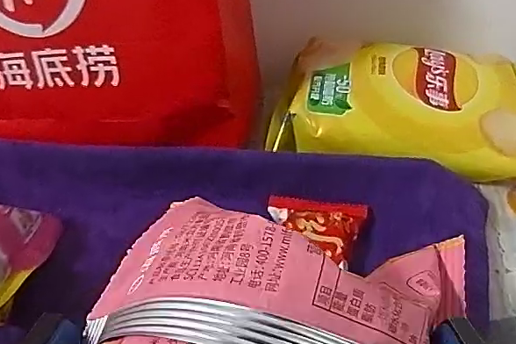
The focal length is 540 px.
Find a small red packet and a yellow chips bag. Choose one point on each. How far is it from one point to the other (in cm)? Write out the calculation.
Small red packet: pixel (333, 225), depth ≈ 28.4 cm
Yellow chips bag: pixel (383, 99), depth ≈ 33.2 cm
Offset across the image ≈ 8.4 cm
Depth offset = 33.2 - 28.4 = 4.8 cm
Distance = √(offset across the image² + depth offset²) = √(8.4² + 4.8²) = 9.7 cm
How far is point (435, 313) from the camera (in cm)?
11.0
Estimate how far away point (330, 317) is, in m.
0.09
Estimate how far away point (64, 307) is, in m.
0.28
